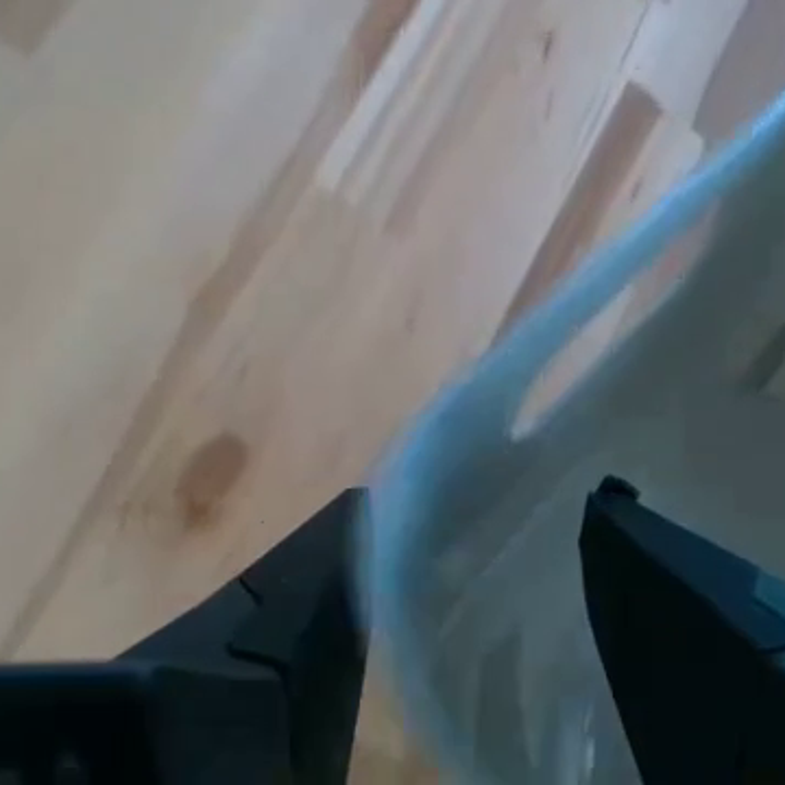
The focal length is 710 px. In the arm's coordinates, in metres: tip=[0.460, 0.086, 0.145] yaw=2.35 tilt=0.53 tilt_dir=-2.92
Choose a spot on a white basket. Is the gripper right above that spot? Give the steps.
White basket: pixel (775, 404)
Spot straight below the gripper: (322, 481)
Error right in the picture ≈ 0.175 m
Error up in the picture ≈ 0.029 m
Picture right, in the arm's axes = (cos(yaw), sin(yaw)) = (cos(2.35), sin(2.35)) = (-0.703, 0.711)
Picture up, in the arm's axes = (-sin(yaw), cos(yaw)) = (-0.711, -0.703)
Move = error right × picture right + error up × picture up = 0.175 × (-0.703, 0.711) + 0.029 × (-0.711, -0.703) = (-0.144, 0.104) m
Goal = tip + move = (0.460, 0.086) + (-0.144, 0.104) = (0.316, 0.190) m
Length of the move = √((-0.144)² + 0.104²) = 0.178 m
Lined up (within 0.02 m)? 0.178 ≥ 0.02, so no
